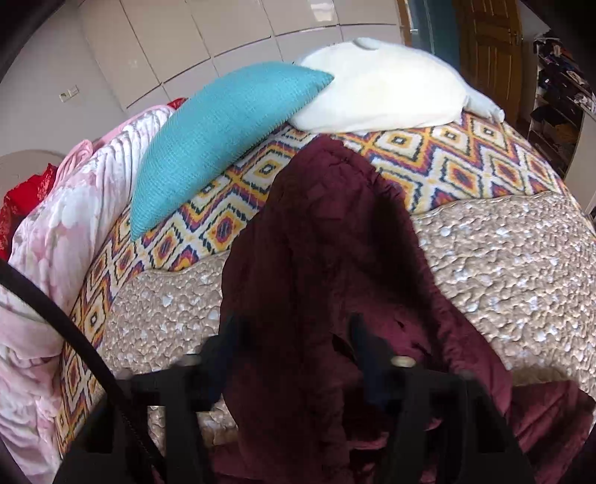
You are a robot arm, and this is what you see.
Operator: How far is point [126, 343] from me, looking through this camera? Report lengths in inches. Answer in JSON.
Robot: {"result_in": 9.6}
Operator: How far is point [226, 252] from me, looking through this camera? Report lengths in inches. Answer in JSON.
Robot: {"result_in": 11.4}
Operator: How far is point [347, 86] from me, looking through this camera? Report lengths in inches. Answer in JSON.
Robot: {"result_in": 11.9}
Operator: How far is point [278, 74] from me, looking through this camera? Report lengths in inches. Answer in JSON.
Robot: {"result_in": 11.3}
Operator: How far is point [410, 403] from me, looking through this camera? Report lengths in inches. Answer in JSON.
Robot: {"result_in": 2.1}
Operator: How far is point [419, 80] from me, looking through this camera? Report lengths in inches. Answer in JSON.
Robot: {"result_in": 10.9}
